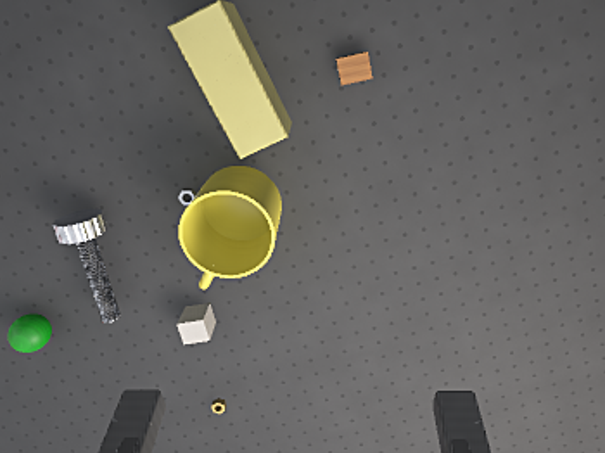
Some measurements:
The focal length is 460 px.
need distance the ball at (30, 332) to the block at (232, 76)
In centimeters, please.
Approximately 37.8 centimeters.
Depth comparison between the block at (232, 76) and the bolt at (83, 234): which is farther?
That's the bolt.
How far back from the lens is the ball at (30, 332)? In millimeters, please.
It's about 536 millimeters away.
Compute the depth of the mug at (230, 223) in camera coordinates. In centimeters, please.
I'd estimate 50.8 centimeters.
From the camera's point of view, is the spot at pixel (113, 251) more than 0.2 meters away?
yes
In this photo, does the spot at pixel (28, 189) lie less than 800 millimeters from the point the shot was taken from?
yes
